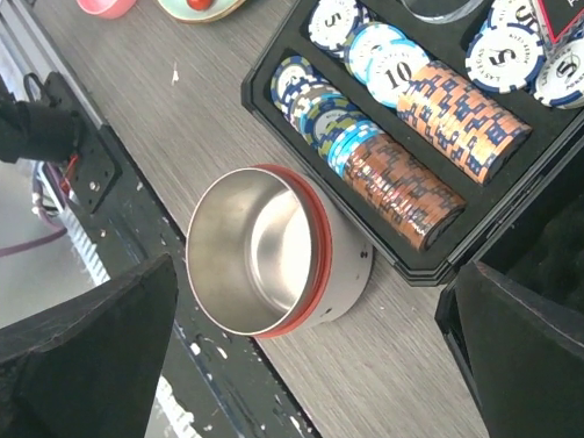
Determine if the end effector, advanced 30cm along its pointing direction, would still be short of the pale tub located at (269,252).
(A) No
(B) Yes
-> (A) No
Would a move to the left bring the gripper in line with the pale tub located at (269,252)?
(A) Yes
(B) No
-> (A) Yes
